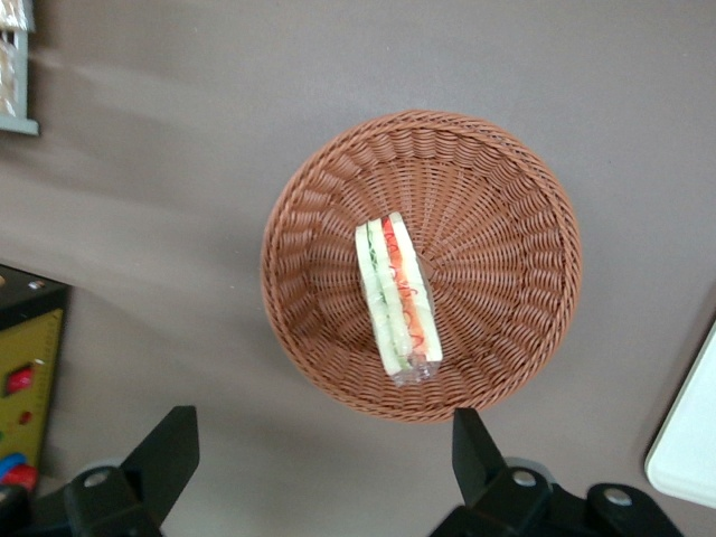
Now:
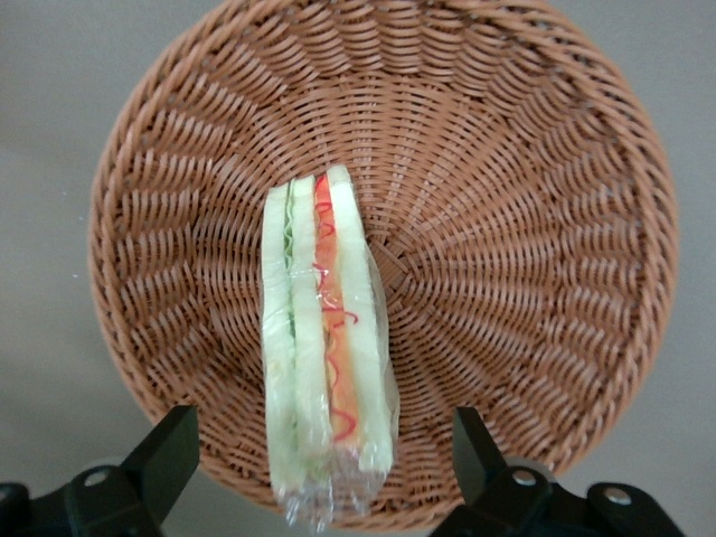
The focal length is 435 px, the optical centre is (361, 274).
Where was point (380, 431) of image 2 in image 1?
[436, 342]
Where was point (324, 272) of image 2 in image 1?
[396, 270]
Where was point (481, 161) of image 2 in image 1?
[473, 203]
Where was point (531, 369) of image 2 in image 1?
[513, 321]
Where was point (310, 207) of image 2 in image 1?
[382, 236]
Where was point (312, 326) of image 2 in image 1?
[394, 296]
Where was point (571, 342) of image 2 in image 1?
[533, 302]
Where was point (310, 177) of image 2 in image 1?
[378, 219]
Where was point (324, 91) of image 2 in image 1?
[382, 170]
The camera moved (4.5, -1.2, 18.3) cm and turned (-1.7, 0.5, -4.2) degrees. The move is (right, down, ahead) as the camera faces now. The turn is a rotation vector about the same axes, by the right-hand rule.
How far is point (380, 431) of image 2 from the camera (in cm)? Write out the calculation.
Match in image 1: (436, 342)
Lens distortion: small
Without the rotation = (436, 342) rotated by (1.7, -0.5, 4.2) degrees = (427, 334)
Shift in y = 334 − 431 = -97 px
Pixels from centre = 334 − 274 = 60 px
Depth = (focal length × move down − pixels from centre × move ahead) ÷ shift = (435 × (-1.2) − 60 × 18.3) ÷ (-97) = (-522 − 1098) ÷ (-97) = -1620 ÷ (-97) = 16.7 cm
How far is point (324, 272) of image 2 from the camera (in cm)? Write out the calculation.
Match in image 1: (396, 270)
Lens distortion: small
Without the rotation = (396, 270) rotated by (1.7, -0.5, 4.2) degrees = (393, 260)
Shift in x = 393 − 324 = 69 px
Pixels from centre = 393 − 361 = 32 px
Depth = (focal length × move right − pixels from centre × move ahead) ÷ shift = (435 × 4.5 − 32 × 18.3) ÷ 69 = (1957.5 − 585.6) ÷ 69 = 1371.9 ÷ 69 = 19.9 cm
